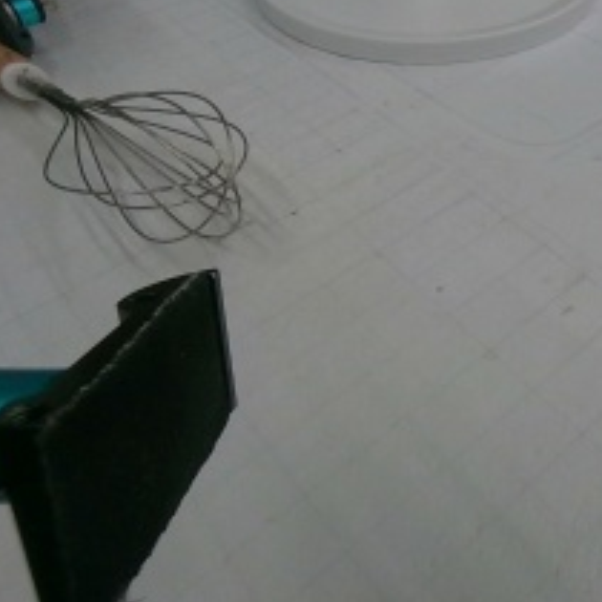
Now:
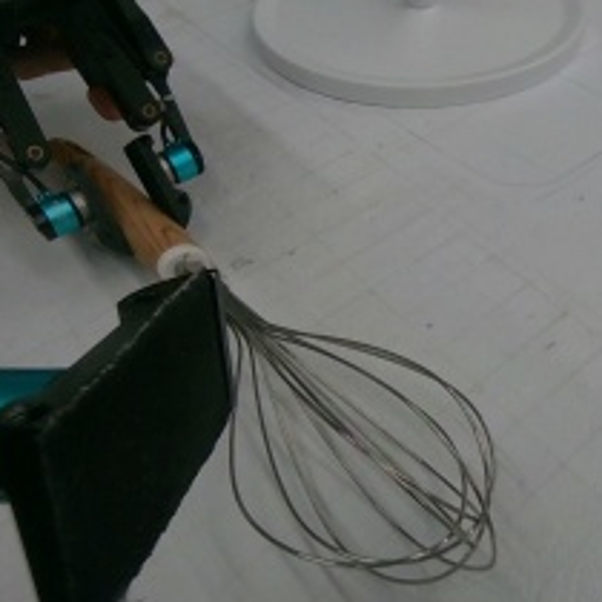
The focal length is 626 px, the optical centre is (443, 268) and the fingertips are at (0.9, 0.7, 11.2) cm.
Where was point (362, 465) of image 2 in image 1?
[370, 434]
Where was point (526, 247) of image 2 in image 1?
[540, 208]
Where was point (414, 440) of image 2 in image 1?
[424, 408]
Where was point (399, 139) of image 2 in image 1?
[406, 96]
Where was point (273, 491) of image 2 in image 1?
[271, 464]
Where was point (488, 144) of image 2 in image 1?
[500, 102]
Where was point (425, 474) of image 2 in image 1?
[437, 443]
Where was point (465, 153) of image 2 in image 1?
[476, 111]
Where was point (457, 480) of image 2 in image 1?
[470, 449]
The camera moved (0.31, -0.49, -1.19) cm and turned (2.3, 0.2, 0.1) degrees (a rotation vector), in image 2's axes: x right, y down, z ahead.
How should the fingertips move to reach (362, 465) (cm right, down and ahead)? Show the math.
Same point in image 1: (370, 434)
Lens distortion: small
Without the rotation = (370, 434) rotated by (-2.3, -0.2, -0.1) degrees = (367, 461)
Disparity in x = 367 − 362 = 5 px, too small to triangulate
Depth by eye ≈ 18.9 cm
Right of the camera = (x − centre x) × depth ÷ focal length = (362 − 443) × 18.9 ÷ 626 = -2.4 cm
Down from the camera = (y − centre y) × depth ÷ focal length = (465 − 268) × 18.9 ÷ 626 = 5.9 cm
From the fingertips = (right, down, depth) − fingertips = (-2.4, 5.9, 18.9) − (0.9, 0.7, 11.2) = (-3.3, 5.2, 7.7) cm
Between the fingers? no
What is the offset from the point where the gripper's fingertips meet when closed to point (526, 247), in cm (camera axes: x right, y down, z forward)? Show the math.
Same point in image 1: (540, 208)
Lens distortion: small
Without the rotation = (540, 208) rotated by (-2.3, -0.2, -0.1) degrees = (537, 233)
Disparity in y = 233 − 247 = -14 px
Pixels from centre = 233 − 268 = -35 px
Depth = (focal length × move down − pixels from centre × move ahead) ÷ disparity = (626 × (-0.49) − (-35) × (-1.19)) ÷ (-14) = (-306.74 − 41.65) ÷ (-14) = -348.39 ÷ (-14) = 24.9 cm
Right of the camera = (x − centre x) × depth ÷ focal length = (526 − 443) × 24.9 ÷ 626 = 3.3 cm
Down from the camera = (y − centre y) × depth ÷ focal length = (247 − 268) × 24.9 ÷ 626 = -0.8 cm
From the fingertips = (right, down, depth) − fingertips = (3.3, -0.8, 24.9) − (0.9, 0.7, 11.2) = (2.4, -1.5, 13.7) cm
Between the fingers? no
